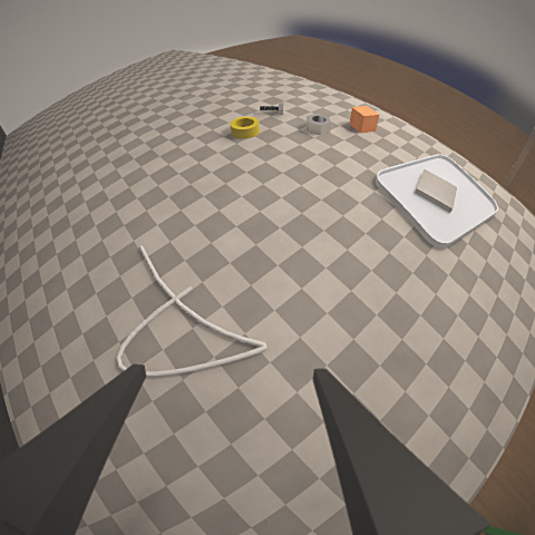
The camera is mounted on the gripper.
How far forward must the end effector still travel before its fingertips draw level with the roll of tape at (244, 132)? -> Around 13.7 inches forward.
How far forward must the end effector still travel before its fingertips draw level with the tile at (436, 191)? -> Around 9.2 inches forward.
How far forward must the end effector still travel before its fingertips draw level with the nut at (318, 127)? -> Around 13.6 inches forward.
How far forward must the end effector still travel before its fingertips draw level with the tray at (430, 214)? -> Around 8.5 inches forward.
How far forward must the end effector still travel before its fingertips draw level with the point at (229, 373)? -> Around 4.0 inches forward.
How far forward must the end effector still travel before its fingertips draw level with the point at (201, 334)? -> Around 5.1 inches forward.
